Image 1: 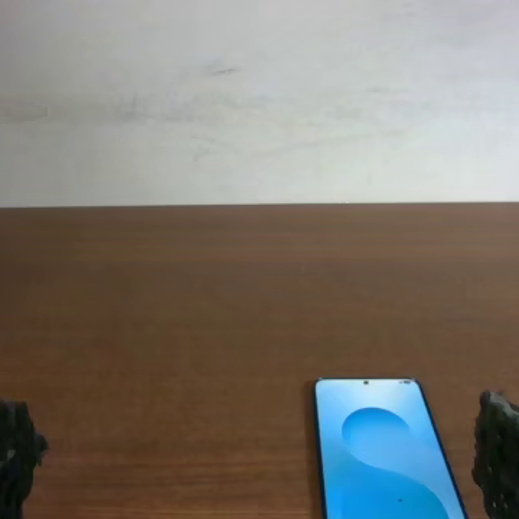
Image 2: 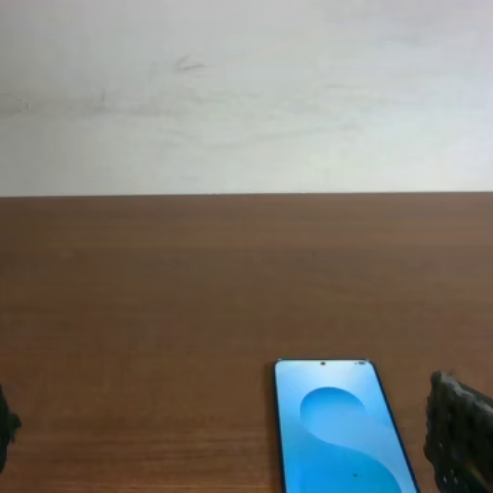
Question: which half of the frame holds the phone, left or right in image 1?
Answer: right

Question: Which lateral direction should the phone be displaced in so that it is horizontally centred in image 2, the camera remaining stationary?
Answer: left

